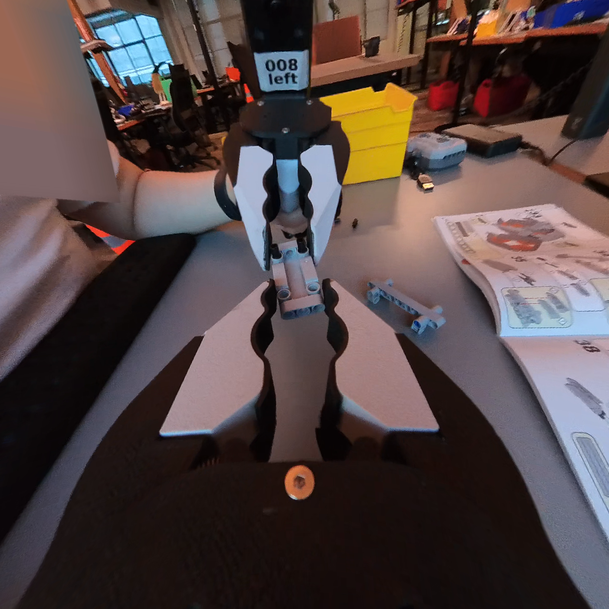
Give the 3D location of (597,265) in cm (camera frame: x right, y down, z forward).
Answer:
(22.1, -3.0, 19.2)

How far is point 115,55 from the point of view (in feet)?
16.220

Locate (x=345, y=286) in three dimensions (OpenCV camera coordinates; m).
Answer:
(0.041, -0.018, 0.253)

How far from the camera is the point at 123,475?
0.055m

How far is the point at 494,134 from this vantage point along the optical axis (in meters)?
0.424

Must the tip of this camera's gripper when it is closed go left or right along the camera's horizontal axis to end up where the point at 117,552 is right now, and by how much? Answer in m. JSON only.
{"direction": "left", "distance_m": 0.029}

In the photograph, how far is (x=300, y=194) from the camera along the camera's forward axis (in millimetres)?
223

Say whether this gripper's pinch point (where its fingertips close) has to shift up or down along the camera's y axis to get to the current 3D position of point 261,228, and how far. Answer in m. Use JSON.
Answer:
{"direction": "up", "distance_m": 0.034}

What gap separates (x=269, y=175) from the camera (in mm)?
184

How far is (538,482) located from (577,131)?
1.806 ft

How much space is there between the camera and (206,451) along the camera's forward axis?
62 mm

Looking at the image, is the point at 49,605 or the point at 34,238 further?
the point at 34,238

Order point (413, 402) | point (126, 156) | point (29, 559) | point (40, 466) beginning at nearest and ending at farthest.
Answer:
1. point (413, 402)
2. point (29, 559)
3. point (40, 466)
4. point (126, 156)

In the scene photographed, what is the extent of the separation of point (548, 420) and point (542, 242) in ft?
0.590

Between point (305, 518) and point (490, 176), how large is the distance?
47.1cm

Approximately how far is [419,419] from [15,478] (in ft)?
0.784

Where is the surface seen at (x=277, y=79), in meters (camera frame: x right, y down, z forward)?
(-0.021, -0.175, 0.199)

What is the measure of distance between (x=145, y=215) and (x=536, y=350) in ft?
1.389

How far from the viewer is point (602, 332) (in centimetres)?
16.9

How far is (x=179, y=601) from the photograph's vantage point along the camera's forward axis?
0.123 feet

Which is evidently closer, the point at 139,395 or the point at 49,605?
the point at 49,605

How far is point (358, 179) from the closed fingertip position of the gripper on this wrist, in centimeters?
34.6

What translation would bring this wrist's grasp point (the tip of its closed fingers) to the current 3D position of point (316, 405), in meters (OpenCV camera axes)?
(0.010, 0.081, 0.020)

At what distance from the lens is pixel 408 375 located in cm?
7.8

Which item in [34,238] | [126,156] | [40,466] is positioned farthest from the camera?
[126,156]

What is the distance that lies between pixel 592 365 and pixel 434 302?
9.8cm

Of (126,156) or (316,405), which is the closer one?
(316,405)
